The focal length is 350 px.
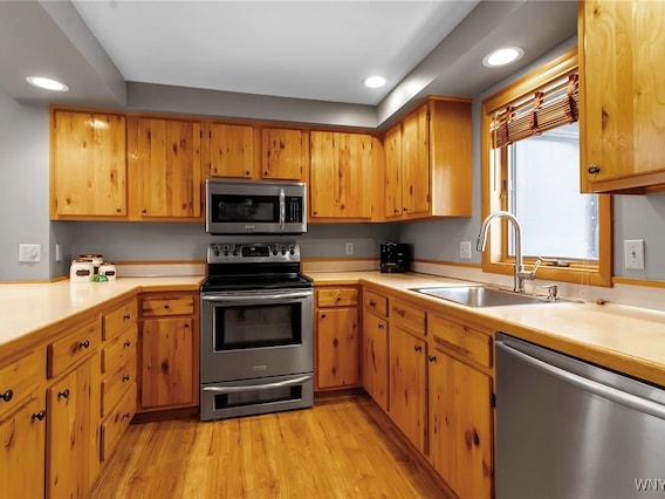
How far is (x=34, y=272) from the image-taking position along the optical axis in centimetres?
238

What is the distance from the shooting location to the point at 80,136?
2.50 meters

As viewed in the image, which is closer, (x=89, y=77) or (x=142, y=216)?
(x=89, y=77)

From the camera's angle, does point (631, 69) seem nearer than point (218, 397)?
Yes

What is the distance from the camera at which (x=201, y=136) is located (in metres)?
2.74

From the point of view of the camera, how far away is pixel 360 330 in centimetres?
271

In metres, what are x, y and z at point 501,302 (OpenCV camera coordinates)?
(0.91, 0.29, 1.92)

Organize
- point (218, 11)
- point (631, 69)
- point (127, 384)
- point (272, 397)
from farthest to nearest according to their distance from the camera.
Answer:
point (272, 397)
point (127, 384)
point (218, 11)
point (631, 69)

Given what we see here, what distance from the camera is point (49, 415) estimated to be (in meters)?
1.24

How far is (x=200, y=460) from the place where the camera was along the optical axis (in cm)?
194

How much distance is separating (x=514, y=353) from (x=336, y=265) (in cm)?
222

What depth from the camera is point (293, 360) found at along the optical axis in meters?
2.53

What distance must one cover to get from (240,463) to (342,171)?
2.23 metres

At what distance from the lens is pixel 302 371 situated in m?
2.54

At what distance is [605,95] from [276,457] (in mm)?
2226

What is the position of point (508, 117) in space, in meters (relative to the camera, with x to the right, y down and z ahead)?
(1.04, -0.78, 2.09)

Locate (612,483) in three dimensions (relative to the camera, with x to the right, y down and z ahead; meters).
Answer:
(0.70, 0.58, 0.88)

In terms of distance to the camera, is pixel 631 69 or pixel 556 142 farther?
pixel 556 142

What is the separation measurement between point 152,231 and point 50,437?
1.94 m

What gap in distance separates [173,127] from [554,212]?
2.63m

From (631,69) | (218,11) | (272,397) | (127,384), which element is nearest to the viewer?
(631,69)

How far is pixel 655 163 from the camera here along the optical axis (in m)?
1.06

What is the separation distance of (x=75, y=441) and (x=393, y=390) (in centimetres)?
160
